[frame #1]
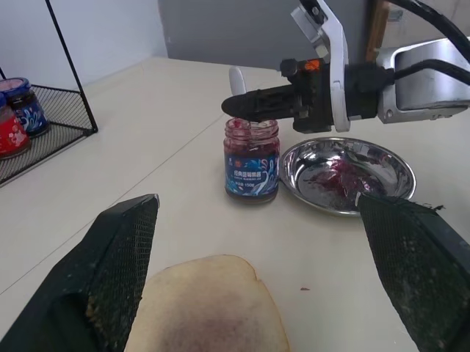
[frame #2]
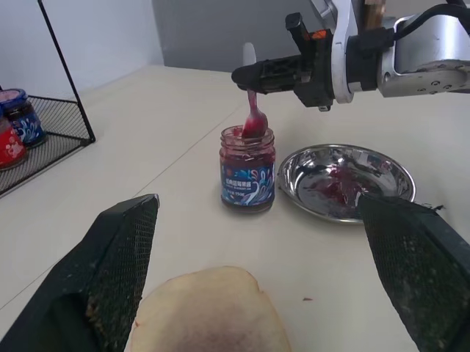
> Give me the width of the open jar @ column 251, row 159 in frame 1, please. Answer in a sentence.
The estimated width of the open jar @ column 251, row 159 in frame 1 is 54 mm.
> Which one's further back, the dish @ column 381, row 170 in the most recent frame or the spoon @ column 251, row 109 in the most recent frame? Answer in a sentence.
Measured from the camera, the farther of the dish @ column 381, row 170 in the most recent frame and the spoon @ column 251, row 109 in the most recent frame is the dish.
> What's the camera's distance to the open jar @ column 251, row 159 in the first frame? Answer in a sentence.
Seen from the camera, the open jar @ column 251, row 159 in the first frame lies at a depth of 277 mm.
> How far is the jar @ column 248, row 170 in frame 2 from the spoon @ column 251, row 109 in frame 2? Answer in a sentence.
distance from the jar @ column 248, row 170 in frame 2 to the spoon @ column 251, row 109 in frame 2 is roughly 62 mm
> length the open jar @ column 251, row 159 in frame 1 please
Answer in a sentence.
Judging from the image, the open jar @ column 251, row 159 in frame 1 is about 82 mm long.
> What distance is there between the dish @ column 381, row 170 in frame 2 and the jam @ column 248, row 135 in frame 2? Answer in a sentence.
The jam @ column 248, row 135 in frame 2 lies at a distance from the dish @ column 381, row 170 in frame 2 of about 167 mm.
